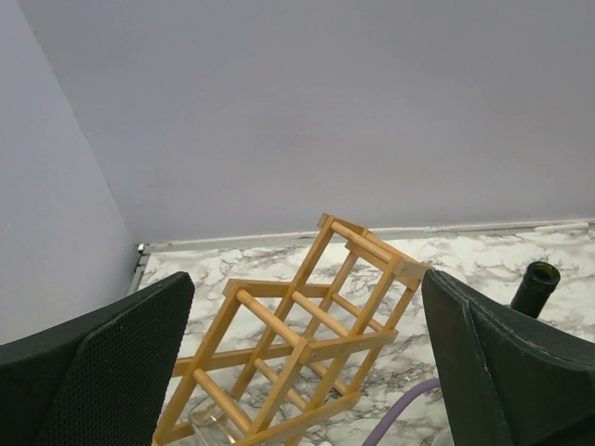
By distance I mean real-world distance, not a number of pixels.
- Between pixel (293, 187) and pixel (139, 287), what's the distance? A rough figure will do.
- About 34 centimetres.
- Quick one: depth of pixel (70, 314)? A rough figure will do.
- About 63 centimetres.
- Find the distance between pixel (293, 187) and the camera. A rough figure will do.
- About 78 centimetres.
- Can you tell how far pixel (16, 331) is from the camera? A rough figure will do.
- About 52 centimetres.
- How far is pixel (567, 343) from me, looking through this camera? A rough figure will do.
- About 8 centimetres.
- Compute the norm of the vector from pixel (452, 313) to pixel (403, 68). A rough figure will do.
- About 59 centimetres.
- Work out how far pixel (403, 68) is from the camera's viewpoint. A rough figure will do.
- About 63 centimetres.
